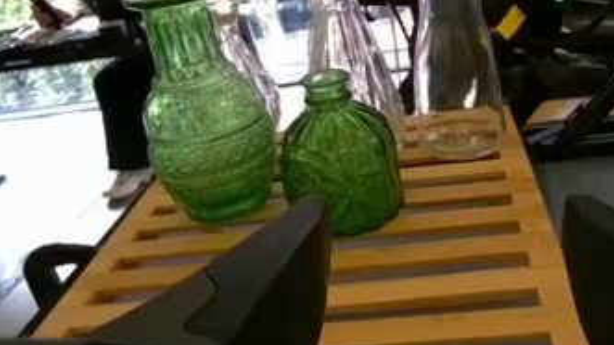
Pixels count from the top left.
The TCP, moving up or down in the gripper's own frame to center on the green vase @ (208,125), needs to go 61 mm down.
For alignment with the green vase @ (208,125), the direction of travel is left.
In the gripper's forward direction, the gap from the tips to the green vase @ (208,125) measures 207 mm.
